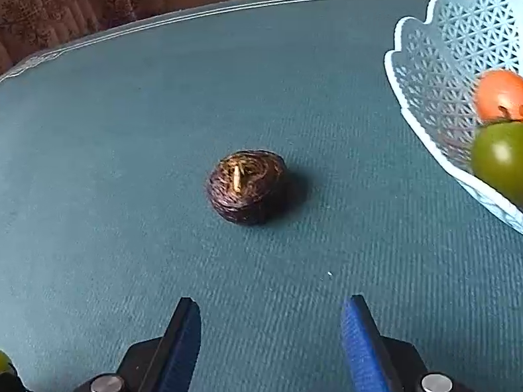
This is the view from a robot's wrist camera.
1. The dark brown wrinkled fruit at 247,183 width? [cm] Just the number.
4
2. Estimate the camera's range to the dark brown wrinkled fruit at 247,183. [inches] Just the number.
7
